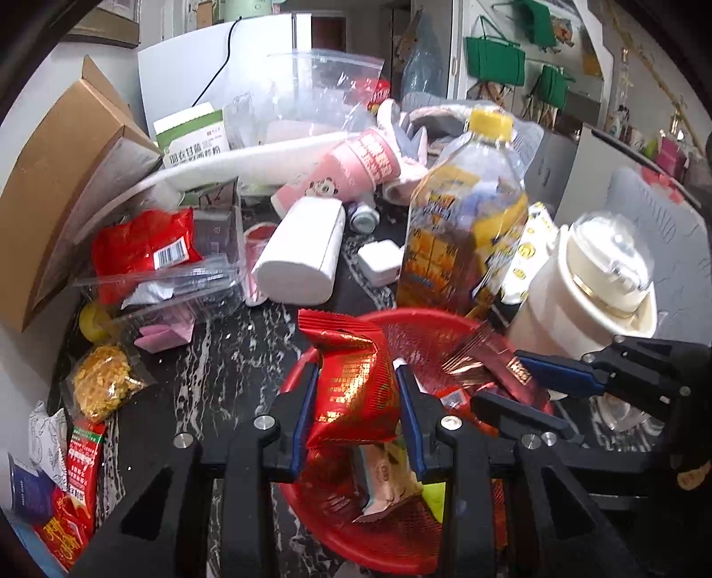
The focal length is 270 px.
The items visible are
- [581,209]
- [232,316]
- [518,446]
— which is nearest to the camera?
[518,446]

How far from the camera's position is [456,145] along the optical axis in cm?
37.8

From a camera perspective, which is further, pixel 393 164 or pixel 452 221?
pixel 393 164

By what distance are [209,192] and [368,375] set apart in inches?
14.21

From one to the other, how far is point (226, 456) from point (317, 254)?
0.214 meters

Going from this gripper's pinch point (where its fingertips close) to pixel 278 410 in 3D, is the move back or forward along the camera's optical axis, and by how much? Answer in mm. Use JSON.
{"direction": "back", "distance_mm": 45}

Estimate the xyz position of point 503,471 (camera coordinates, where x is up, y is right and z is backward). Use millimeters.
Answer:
(-50, 44, -61)

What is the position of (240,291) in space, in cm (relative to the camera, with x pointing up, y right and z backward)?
(1.0, -11.8, -26.6)

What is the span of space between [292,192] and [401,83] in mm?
1963

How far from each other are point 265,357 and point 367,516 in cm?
17.0

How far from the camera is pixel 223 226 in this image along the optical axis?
28.4cm

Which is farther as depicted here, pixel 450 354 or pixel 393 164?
pixel 393 164

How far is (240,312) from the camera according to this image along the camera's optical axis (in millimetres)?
277

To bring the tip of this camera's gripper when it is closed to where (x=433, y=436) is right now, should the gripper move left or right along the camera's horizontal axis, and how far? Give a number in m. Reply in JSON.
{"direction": "right", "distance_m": 0.024}

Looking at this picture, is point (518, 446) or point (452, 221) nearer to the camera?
point (518, 446)

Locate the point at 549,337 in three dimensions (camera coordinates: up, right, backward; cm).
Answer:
(-2.6, 13.9, -15.8)

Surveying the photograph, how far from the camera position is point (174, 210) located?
0.852 ft

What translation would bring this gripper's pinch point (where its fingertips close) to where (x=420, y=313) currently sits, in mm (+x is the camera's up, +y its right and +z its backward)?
(25, 49, -69)

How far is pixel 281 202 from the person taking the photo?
34.2 centimetres

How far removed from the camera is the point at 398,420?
105 millimetres

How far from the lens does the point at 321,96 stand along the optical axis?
33.7 cm

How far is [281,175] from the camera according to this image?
357mm

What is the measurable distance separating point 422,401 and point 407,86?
2.105 meters

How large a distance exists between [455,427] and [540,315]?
14.1 cm

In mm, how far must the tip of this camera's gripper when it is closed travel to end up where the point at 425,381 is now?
107

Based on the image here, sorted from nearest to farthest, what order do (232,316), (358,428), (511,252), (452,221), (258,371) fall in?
(358,428), (452,221), (511,252), (258,371), (232,316)

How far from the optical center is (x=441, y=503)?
0.139m
